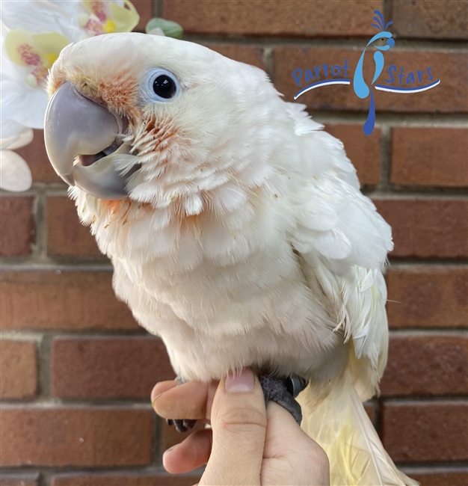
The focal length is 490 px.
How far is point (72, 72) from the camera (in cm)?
19.2
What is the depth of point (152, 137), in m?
0.192
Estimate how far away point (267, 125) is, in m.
0.210
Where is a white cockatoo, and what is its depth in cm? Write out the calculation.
Pixel: (232, 228)
Endpoints: (90, 41), (411, 482)
Size in the image = sqrt((411 - 90)^2 + (482 - 41)^2) = 545 px
Real size ≈ 23.0 cm
Distance = focal length * real size / size in the image = 490 * 23.0 / 545 = 20.7 cm
